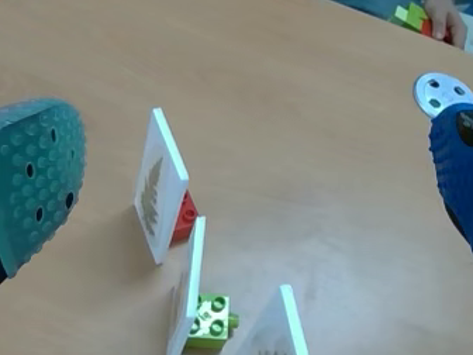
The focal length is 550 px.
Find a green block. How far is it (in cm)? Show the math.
Pixel: (211, 327)
Edge pixels: (208, 348), (222, 296)
Apparent span = sqrt((222 - 208)^2 + (348 - 296)^2) = 54 px
Actual span ≈ 3.6 cm
Distance from the camera = focal length * actual span / apparent span = 550 * 3.6 / 54 = 36.7 cm
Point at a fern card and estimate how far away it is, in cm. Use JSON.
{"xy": [162, 183], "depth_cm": 36.6}
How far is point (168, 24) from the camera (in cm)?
58.4
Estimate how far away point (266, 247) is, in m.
0.45
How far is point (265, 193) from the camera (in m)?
0.48
